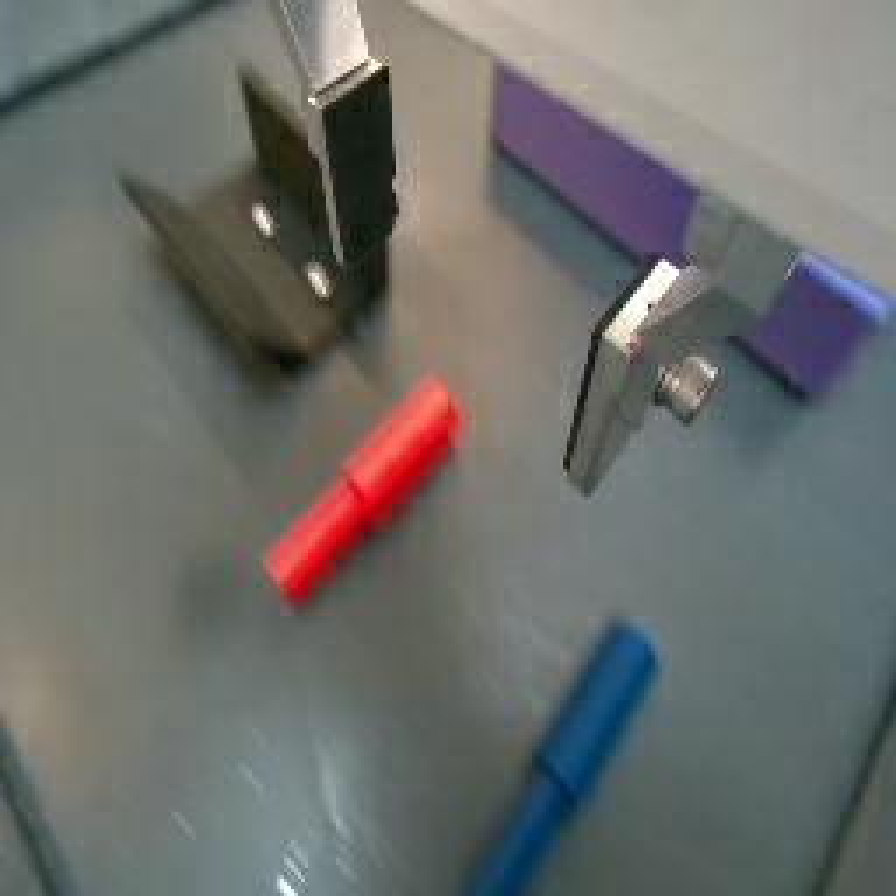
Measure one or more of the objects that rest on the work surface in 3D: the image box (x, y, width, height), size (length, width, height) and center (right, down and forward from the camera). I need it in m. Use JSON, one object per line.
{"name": "red cylindrical peg", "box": [262, 378, 196, 228], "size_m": [0.098, 0.024, 0.021], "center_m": [-0.036, 0.015, 0.246]}

